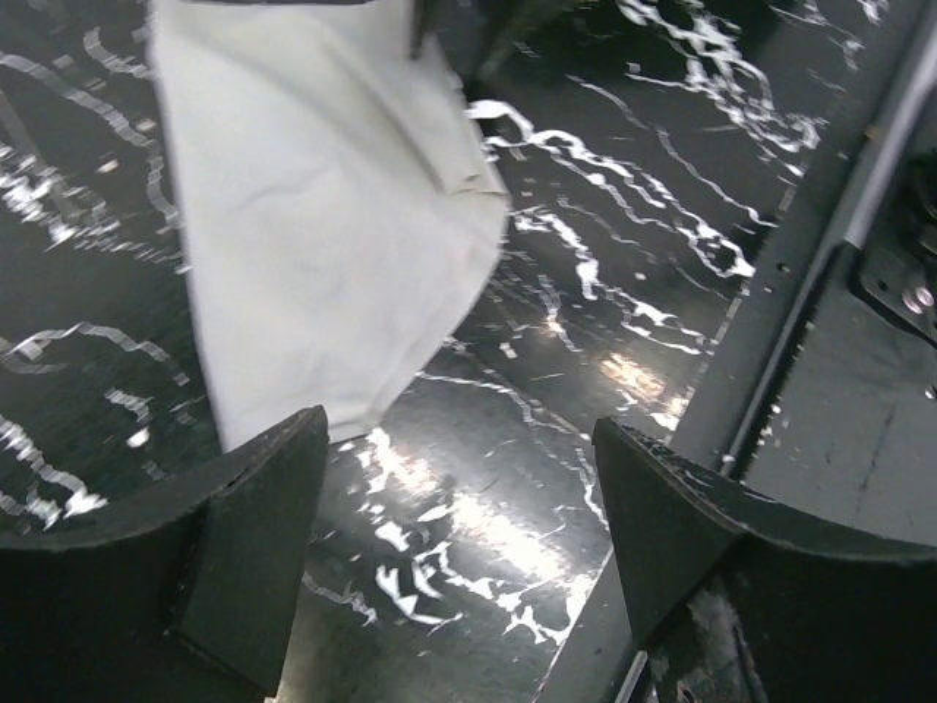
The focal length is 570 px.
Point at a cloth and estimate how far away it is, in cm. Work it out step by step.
Position in the image: (343, 201)
Edges: (186, 231), (498, 179)
Size in pixels = √((498 - 186)² + (231 - 179)²) = 316 px
Real size ≈ 15.3 cm
Distance = focal length · real size / size in pixels = 570 · 15.3 / 316 = 27.6 cm
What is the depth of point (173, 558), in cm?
7.3
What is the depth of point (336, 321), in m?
0.259
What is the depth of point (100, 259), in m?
0.246
